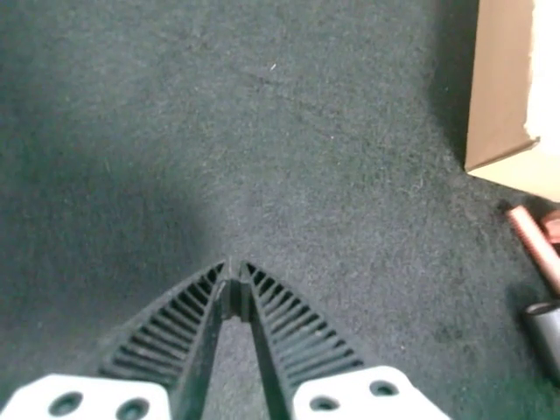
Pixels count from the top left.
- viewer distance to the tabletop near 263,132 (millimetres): 158
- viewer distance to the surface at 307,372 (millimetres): 81
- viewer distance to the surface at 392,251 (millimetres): 160
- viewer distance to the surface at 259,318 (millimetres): 100
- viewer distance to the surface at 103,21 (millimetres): 158
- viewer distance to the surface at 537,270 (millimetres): 172
